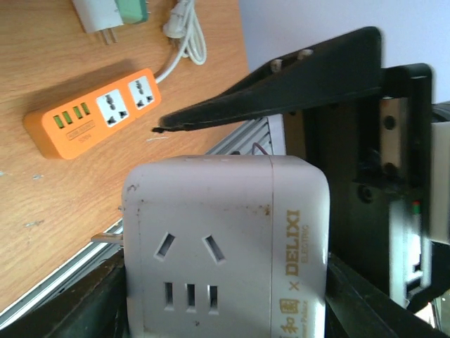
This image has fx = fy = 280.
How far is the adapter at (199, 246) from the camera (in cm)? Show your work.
True size ≈ 5.5 cm
Endpoints: (124, 246), (327, 246)
Size in pixels = 327 - 124 = 203 px
Depth = focal length · true size / size in pixels = 280 · 5.5 / 203 = 7.6 cm
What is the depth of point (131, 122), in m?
0.366
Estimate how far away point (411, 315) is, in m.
0.056
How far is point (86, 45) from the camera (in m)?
0.306
